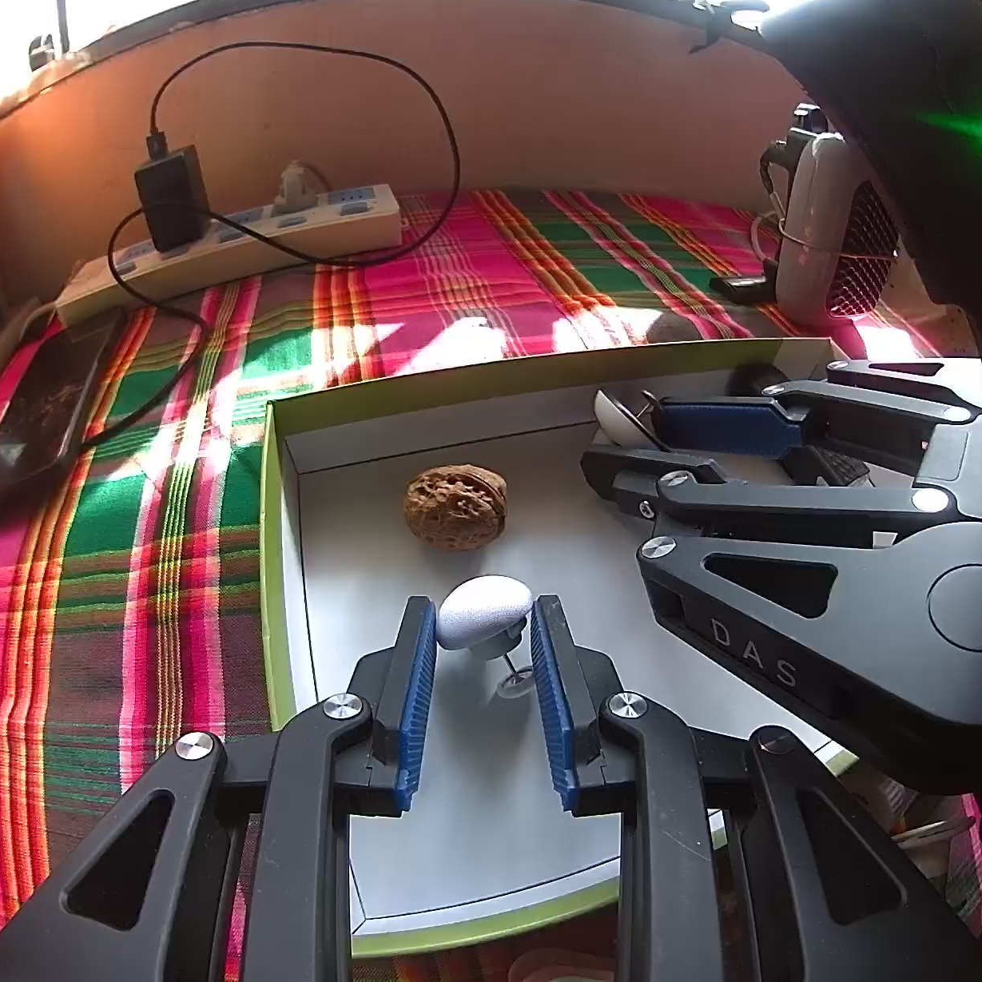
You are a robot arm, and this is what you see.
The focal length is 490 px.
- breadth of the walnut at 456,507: 3 centimetres
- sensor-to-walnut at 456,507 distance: 13 centimetres
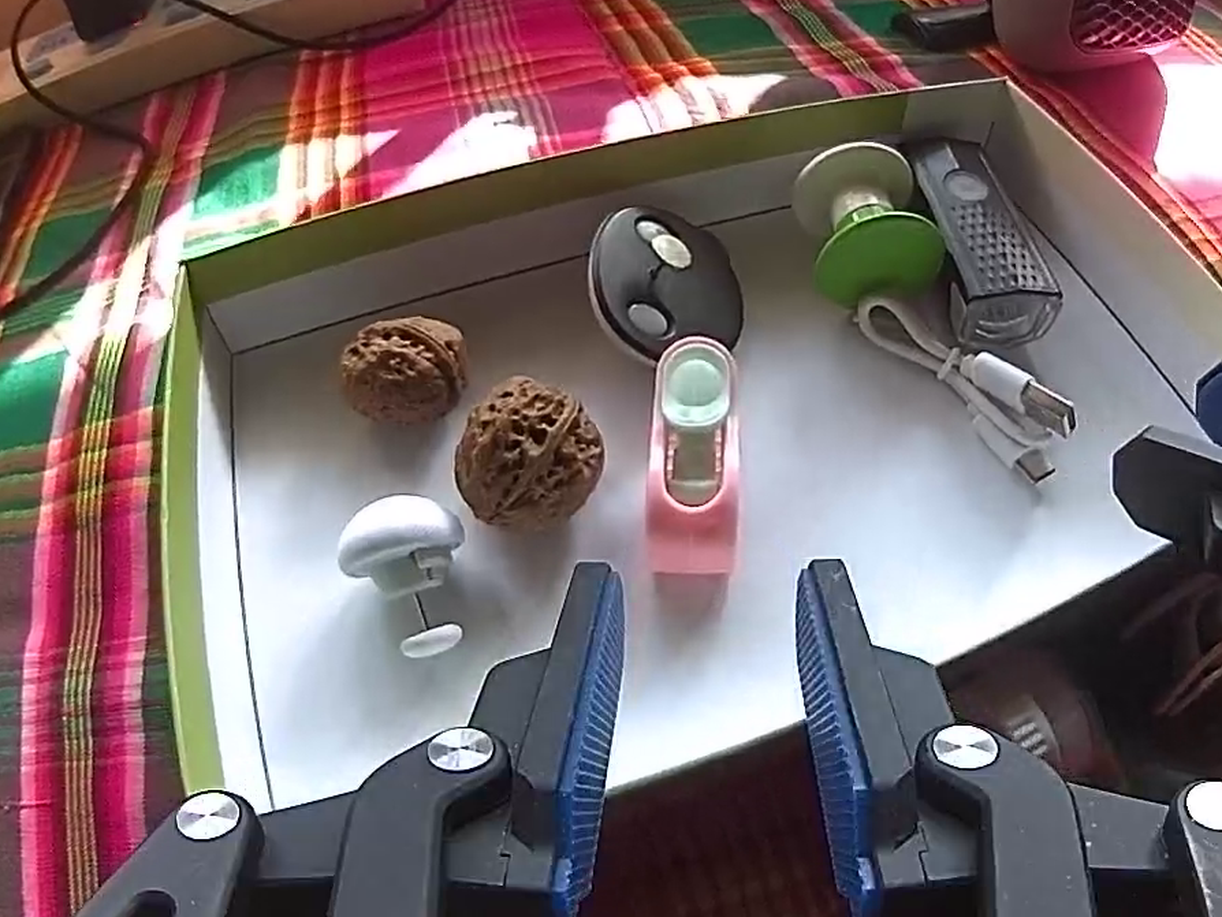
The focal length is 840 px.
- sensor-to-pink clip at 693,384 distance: 17 centimetres
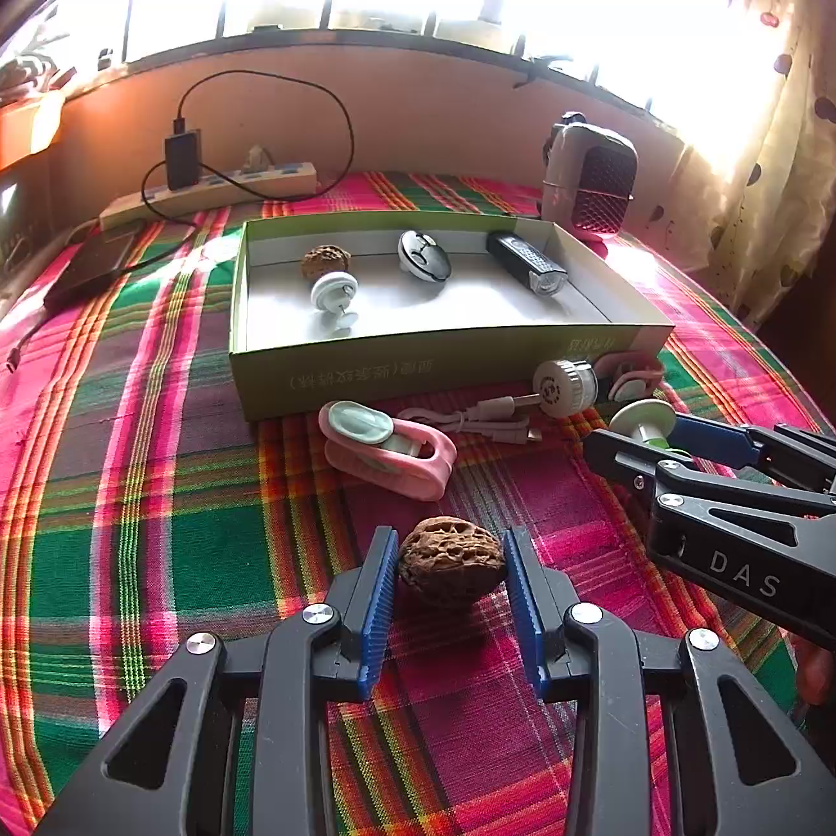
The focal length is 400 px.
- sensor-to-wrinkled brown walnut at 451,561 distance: 10 centimetres
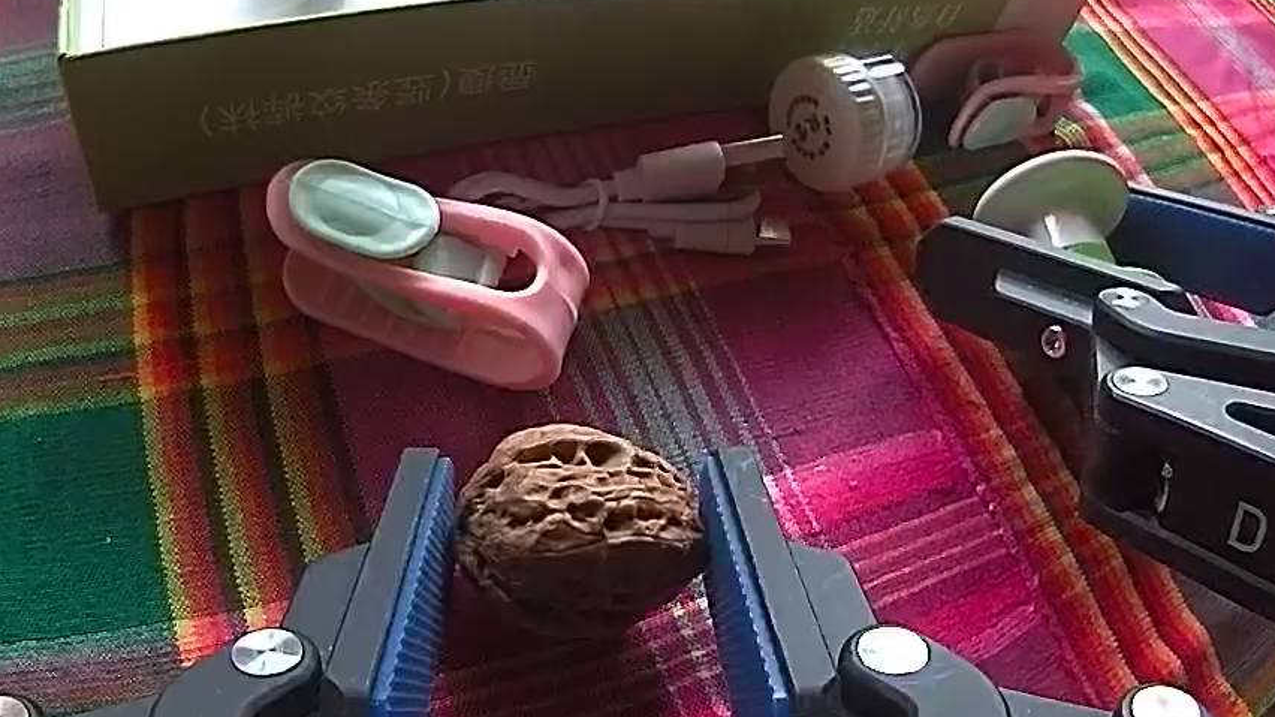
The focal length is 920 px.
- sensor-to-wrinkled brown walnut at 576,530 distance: 10 centimetres
